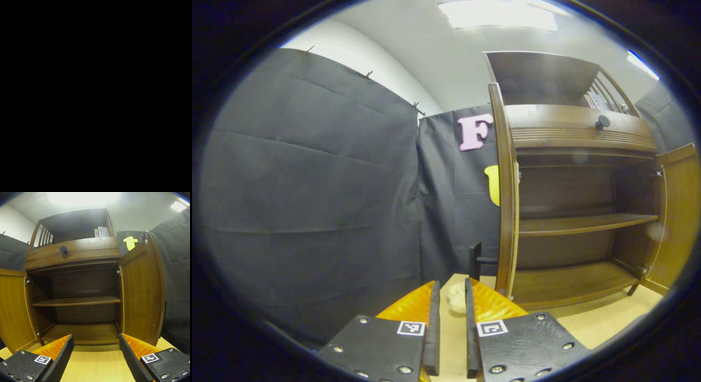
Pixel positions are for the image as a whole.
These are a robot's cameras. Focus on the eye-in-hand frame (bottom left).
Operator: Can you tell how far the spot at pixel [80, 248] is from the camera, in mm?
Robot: About 447 millimetres
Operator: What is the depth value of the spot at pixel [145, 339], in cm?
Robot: About 22.9 centimetres
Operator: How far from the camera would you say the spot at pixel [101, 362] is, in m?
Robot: About 0.354 metres
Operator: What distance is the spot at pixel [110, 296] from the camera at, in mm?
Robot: About 641 millimetres
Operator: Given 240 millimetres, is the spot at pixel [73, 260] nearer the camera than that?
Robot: No
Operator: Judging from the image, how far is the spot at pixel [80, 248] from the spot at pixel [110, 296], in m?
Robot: About 0.390 metres
